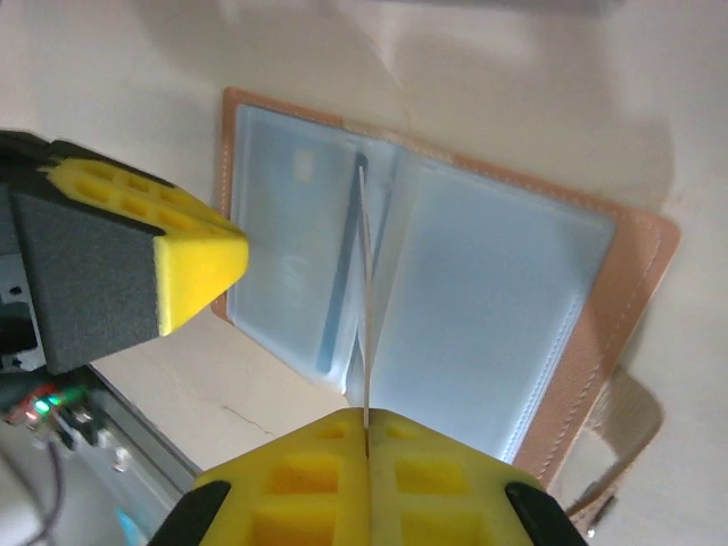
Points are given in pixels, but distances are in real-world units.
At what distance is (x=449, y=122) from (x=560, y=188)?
3.6cm

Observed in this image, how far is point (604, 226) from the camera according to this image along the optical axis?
0.338 ft

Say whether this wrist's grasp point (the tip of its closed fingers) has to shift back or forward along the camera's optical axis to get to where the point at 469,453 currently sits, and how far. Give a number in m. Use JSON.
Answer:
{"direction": "back", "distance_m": 0.023}

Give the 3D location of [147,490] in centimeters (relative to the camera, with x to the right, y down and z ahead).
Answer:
(-16.2, 16.5, 33.5)

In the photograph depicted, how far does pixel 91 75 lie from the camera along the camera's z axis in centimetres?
24.4

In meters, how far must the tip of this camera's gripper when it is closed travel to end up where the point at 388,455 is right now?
0.024

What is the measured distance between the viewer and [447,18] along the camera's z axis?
0.121 metres

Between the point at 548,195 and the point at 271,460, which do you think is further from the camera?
the point at 548,195

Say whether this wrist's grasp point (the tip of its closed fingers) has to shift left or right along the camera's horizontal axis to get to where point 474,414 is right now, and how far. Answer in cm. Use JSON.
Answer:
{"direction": "right", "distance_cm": 3.3}

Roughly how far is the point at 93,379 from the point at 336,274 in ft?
0.964

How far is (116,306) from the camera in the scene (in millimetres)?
131

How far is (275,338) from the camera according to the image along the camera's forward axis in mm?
183

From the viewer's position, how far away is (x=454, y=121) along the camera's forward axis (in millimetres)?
127

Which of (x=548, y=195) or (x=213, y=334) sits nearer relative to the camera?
(x=548, y=195)

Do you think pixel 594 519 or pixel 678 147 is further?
pixel 594 519

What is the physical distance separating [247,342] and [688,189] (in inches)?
7.11

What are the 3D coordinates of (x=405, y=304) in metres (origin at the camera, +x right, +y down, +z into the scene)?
(0.014, 0.010, 0.139)

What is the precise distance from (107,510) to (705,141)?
1.656 ft

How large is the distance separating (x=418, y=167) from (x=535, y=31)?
44mm

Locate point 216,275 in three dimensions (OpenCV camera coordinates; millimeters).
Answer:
(-49, 1, 150)

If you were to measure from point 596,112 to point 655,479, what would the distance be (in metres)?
0.096

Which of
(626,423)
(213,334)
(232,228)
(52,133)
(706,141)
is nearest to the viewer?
(706,141)

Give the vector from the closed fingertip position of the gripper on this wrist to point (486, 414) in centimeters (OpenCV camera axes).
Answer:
(3.6, 0.8, 3.9)

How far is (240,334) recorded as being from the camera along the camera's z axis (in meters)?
0.217

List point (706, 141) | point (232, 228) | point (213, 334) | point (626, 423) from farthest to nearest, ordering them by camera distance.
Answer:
point (213, 334), point (232, 228), point (626, 423), point (706, 141)

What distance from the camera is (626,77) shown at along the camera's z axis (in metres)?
0.100

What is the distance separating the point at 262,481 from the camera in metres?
0.064
